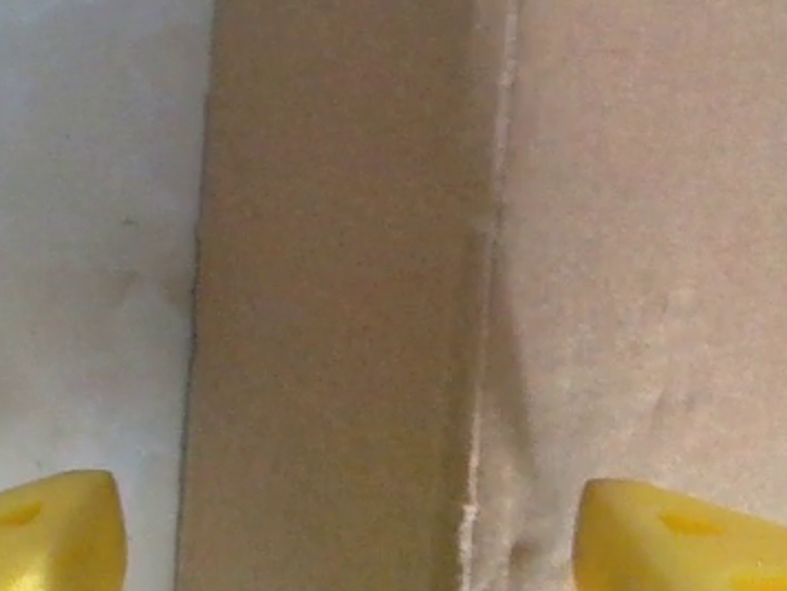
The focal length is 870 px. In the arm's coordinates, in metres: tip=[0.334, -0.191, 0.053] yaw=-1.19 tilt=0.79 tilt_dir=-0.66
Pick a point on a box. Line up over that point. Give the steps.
Box: pixel (613, 9)
Spot straight below the gripper: (349, 520)
Gap right in the picture ≈ 0.025 m
Gap up in the picture ≈ 0.055 m
Picture right, in the arm's axes = (cos(yaw), sin(yaw)) = (cos(-1.19), sin(-1.19)) = (0.372, -0.928)
Picture up, in the arm's axes = (-sin(yaw), cos(yaw)) = (0.928, 0.372)
Move = gap right × picture right + gap up × picture up = 0.025 × (0.372, -0.928) + 0.055 × (0.928, 0.372) = (0.060, -0.003) m
Target = tip + move = (0.334, -0.191) + (0.060, -0.003) = (0.394, -0.194) m
Distance to move = √(0.060² + (-0.003)²) = 0.060 m
Already lined up (within 0.02 m)? 0.060 ≥ 0.02, so no
